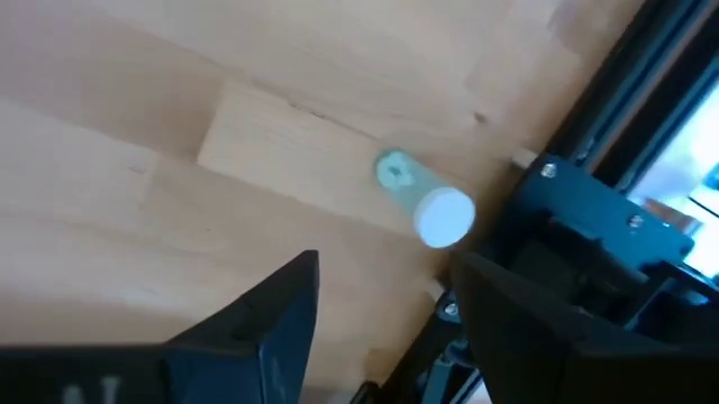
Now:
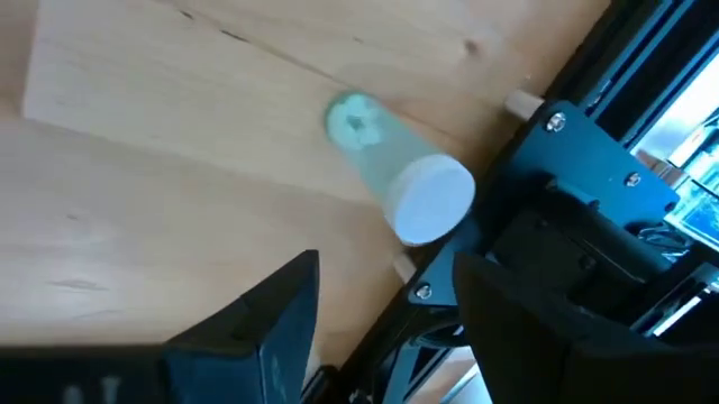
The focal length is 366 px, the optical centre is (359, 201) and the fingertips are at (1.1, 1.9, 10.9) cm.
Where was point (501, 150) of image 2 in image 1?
[509, 194]
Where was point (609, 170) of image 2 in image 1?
[607, 211]
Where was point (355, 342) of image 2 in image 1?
[396, 361]
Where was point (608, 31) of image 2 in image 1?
[587, 103]
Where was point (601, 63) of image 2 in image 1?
[584, 126]
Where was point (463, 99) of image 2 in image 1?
[476, 154]
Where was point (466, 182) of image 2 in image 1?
[467, 206]
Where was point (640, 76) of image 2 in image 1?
[626, 136]
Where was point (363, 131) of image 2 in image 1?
[400, 177]
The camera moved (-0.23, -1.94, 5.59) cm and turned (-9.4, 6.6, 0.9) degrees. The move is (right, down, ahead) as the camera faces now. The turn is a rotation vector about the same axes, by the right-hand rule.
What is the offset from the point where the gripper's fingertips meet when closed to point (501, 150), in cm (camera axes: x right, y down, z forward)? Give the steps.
Match in image 1: (509, 194)
Lens distortion: small
With the camera's turn undone = (509, 194) rotated by (9.4, -6.6, -0.9) degrees = (463, 133)
Parallax in x = 463 - 501 = -38 px
Pixels from centre = 463 - 359 = 104 px
Depth = (focal length · move right - pixels from centre · move ahead) / parallax = (366 · (-0.23) - 104 · 5.59) / (-38) = (-84.18 - 581.36) / (-38) = -665.54 / (-38) = 17.5 cm
Right of the camera = (x - centre x) · depth / focal length = (501 - 359) · 17.5 / 366 = 6.8 cm
Down from the camera = (y - centre y) · depth / focal length = (150 - 201) · 17.5 / 366 = -2.4 cm
From the fingertips = (right, down, depth) - fingertips = (6.8, -2.4, 17.5) - (1.1, 1.9, 10.9) = (5.7, -4.3, 6.6) cm
If I closed now, would that point be between the fingertips? no
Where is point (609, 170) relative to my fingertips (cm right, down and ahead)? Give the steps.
Match in image 1: (607, 211)
Lens distortion: small
With the camera's turn undone = (607, 211) rotated by (9.4, -6.6, -0.9) degrees = (551, 149)
Parallax in x = 551 - 609 = -58 px
Pixels from centre = 551 - 359 = 192 px
Depth = (focal length · move right - pixels from centre · move ahead) / parallax = (366 · (-0.23) - 192 · 5.59) / (-58) = (-84.18 - 1073.28) / (-58) = -1157.46 / (-58) = 20.0 cm
Right of the camera ≈ 13.8 cm
Down from the camera ≈ -1.7 cm
From the fingertips = (right, down, depth) - fingertips = (13.8, -1.7, 20.0) - (1.1, 1.9, 10.9) = (12.7, -3.6, 9.1) cm
If I closed now, would that point be between the fingertips? no
